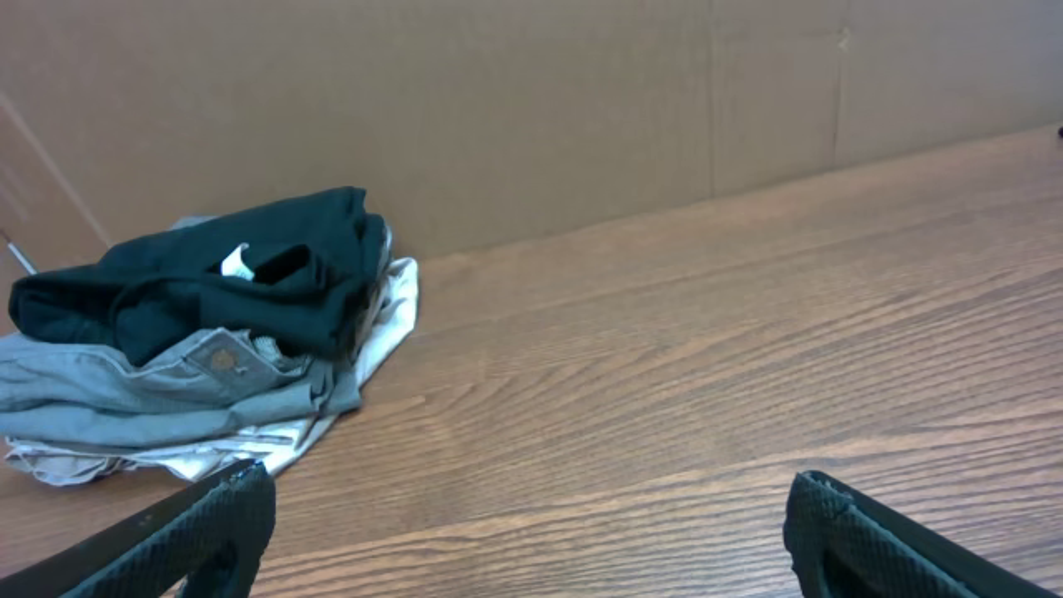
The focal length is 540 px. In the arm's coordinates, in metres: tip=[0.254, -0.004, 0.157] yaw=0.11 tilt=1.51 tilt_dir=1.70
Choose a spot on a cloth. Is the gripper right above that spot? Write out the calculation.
Cloth: pixel (63, 464)
Spot straight below the gripper: below the picture
Gap right in the picture ≈ -0.356 m
Gap up in the picture ≈ 0.194 m
Picture right, in the arm's axes = (cos(yaw), sin(yaw)) = (cos(0.11), sin(0.11)) = (0.994, 0.110)
Picture up, in the arm's axes = (-sin(yaw), cos(yaw)) = (-0.110, 0.994)
Move = gap right × picture right + gap up × picture up = -0.356 × (0.994, 0.110) + 0.194 × (-0.110, 0.994) = (-0.375, 0.154) m
Target = tip + move = (0.254, -0.004) + (-0.375, 0.154) = (-0.121, 0.150) m
Distance to move = √((-0.375)² + 0.154²) = 0.405 m
Lined up (within 0.02 m)? 0.405 ≥ 0.02, so no
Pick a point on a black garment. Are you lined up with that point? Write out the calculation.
Black garment: pixel (135, 301)
Spot straight below the gripper: below the picture
Gap right in the picture ≈ -0.302 m
Gap up in the picture ≈ 0.263 m
Picture right, in the arm's axes = (cos(yaw), sin(yaw)) = (cos(0.11), sin(0.11)) = (0.994, 0.110)
Picture up, in the arm's axes = (-sin(yaw), cos(yaw)) = (-0.110, 0.994)
Move = gap right × picture right + gap up × picture up = -0.302 × (0.994, 0.110) + 0.263 × (-0.110, 0.994) = (-0.329, 0.228) m
Target = tip + move = (0.254, -0.004) + (-0.329, 0.228) = (-0.075, 0.224) m
Distance to move = √((-0.329)² + 0.228²) = 0.400 m
Lined up (within 0.02 m)? 0.400 ≥ 0.02, so no
